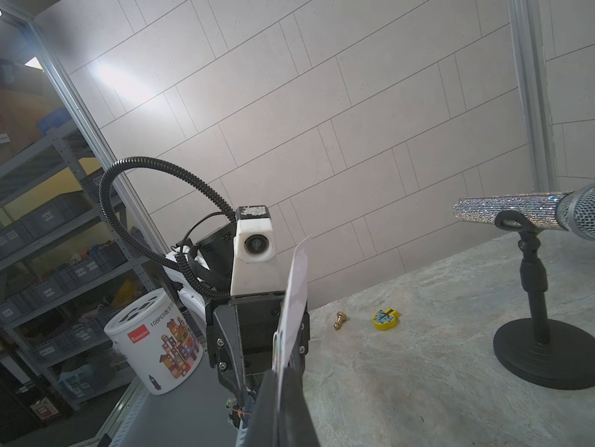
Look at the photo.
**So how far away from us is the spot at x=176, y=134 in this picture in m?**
0.68

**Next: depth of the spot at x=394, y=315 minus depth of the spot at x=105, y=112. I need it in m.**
-0.09

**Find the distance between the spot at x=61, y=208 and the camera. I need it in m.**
1.70

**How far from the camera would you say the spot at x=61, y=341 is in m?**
2.02

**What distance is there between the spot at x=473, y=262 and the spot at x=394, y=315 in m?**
0.24

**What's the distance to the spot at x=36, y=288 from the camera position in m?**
1.88

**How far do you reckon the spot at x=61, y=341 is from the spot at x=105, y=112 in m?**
2.45

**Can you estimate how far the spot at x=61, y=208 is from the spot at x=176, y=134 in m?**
1.74

